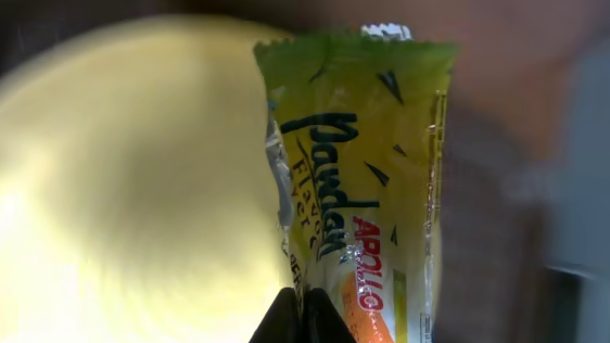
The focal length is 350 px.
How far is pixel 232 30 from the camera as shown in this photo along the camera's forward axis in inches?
6.06

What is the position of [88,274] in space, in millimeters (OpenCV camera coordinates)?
(-82, 39, 130)

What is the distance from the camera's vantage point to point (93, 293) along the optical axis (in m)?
0.13

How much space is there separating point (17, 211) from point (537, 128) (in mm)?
306

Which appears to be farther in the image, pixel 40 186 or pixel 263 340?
pixel 40 186

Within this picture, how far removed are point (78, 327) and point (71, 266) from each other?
0.02m

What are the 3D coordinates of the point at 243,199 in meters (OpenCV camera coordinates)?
(-0.028, 0.013, 0.159)

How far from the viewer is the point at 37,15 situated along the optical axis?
0.13 m

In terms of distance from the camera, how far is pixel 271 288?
0.16 meters

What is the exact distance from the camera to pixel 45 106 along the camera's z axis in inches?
4.72

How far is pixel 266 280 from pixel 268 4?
13.0cm

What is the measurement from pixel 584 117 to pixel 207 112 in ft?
0.82

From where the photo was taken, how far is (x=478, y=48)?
0.23m

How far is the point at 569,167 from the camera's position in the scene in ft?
0.80

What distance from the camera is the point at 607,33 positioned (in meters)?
0.30

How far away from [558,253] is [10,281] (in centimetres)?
29.2

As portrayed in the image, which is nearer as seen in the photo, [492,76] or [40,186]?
[40,186]

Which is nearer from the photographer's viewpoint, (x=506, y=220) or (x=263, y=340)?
(x=263, y=340)

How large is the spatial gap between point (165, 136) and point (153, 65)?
2.8 cm

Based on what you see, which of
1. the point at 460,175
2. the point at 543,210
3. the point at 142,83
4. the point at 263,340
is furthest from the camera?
the point at 543,210

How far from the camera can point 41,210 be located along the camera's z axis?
0.399ft

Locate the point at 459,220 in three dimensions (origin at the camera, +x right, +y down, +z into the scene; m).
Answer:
(0.096, 0.031, 0.219)

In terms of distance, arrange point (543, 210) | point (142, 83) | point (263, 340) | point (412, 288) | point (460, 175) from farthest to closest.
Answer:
point (543, 210)
point (460, 175)
point (142, 83)
point (412, 288)
point (263, 340)
